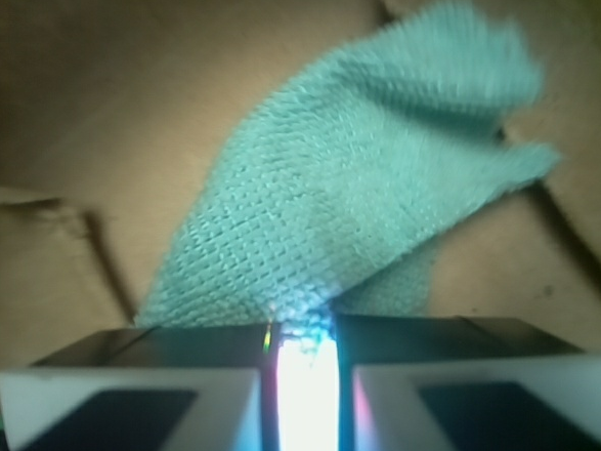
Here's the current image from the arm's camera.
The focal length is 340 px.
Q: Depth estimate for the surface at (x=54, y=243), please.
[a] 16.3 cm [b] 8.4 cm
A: b
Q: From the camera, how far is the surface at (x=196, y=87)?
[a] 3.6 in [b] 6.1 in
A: a
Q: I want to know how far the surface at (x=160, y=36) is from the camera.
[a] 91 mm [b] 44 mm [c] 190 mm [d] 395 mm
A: a
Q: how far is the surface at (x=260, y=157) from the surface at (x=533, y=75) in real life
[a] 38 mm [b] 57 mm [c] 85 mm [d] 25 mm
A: c
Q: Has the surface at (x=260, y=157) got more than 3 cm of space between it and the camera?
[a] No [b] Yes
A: b
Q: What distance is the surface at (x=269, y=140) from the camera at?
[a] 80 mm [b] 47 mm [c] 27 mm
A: a
